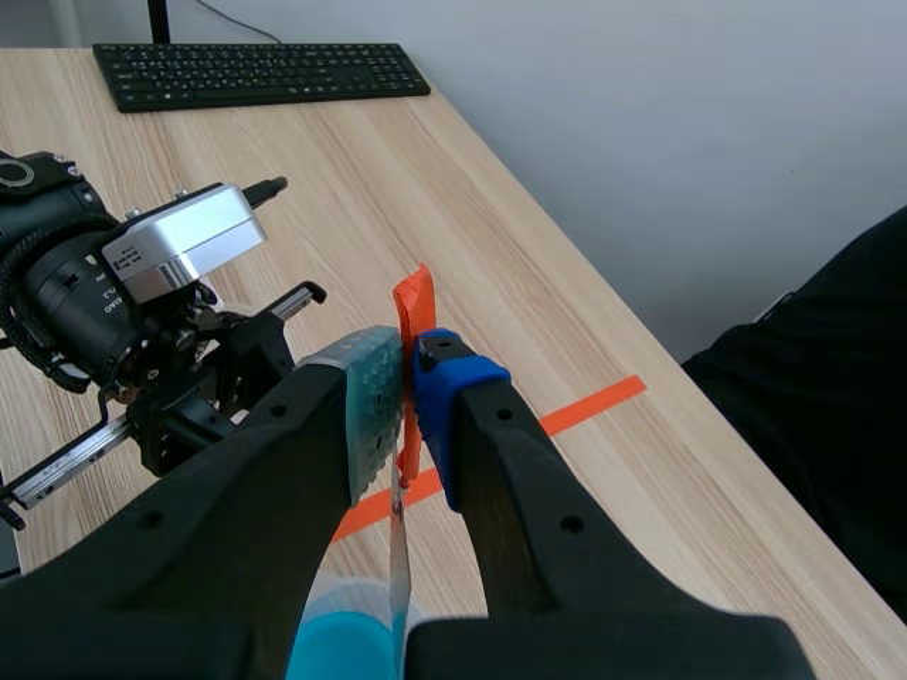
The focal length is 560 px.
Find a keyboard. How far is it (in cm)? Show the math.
Location: (255, 71)
Edges: (104, 77), (423, 77)
Apparent size = 423 - 104 = 319 px
Actual size: about 40.8 cm
Distance = focal length * actual size / apparent size = 560 * 40.8 / 319 = 71.6 cm
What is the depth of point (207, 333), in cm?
23.5
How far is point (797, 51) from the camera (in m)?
0.767
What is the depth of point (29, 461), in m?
0.375
